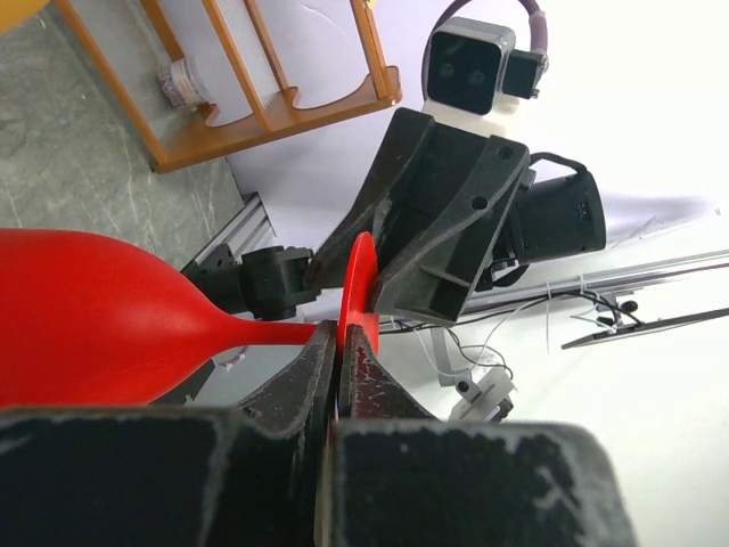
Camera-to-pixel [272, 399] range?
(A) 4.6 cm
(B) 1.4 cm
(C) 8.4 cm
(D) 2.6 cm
C
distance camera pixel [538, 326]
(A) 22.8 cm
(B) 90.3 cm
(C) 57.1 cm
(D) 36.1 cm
B
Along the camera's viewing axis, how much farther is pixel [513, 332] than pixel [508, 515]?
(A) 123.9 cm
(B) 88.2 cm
B
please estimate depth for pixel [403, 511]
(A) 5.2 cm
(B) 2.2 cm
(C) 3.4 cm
C
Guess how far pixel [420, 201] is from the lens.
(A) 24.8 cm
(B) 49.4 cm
A
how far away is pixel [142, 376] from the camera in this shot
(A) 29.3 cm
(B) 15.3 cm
B
